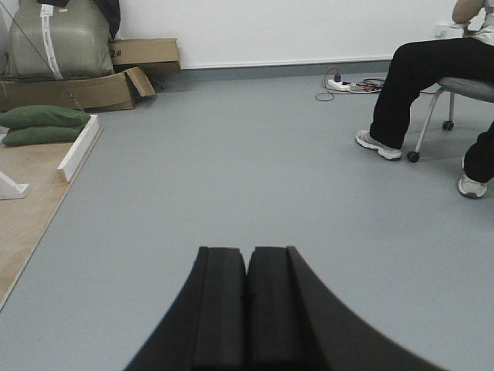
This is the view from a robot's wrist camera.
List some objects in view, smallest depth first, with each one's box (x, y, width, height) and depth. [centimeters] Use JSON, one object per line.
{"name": "wooden board", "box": [0, 116, 102, 194], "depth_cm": 159.9}
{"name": "gray chair", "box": [407, 24, 87, 138], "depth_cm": 168.9}
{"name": "white shoe", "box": [458, 175, 29, 24], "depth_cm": 170.4}
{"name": "white shoe", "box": [355, 130, 46, 31], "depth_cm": 215.4}
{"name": "green sandbag", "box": [0, 105, 90, 24], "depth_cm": 215.4}
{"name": "green sandbag", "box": [2, 125, 82, 21], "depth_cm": 217.5}
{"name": "cardboard box", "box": [0, 67, 155, 44], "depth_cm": 260.4}
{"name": "cardboard box", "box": [109, 38, 72, 36], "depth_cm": 277.3}
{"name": "black cable", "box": [315, 66, 120, 36], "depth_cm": 295.8}
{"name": "white power strip", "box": [327, 79, 23, 13], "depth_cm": 298.8}

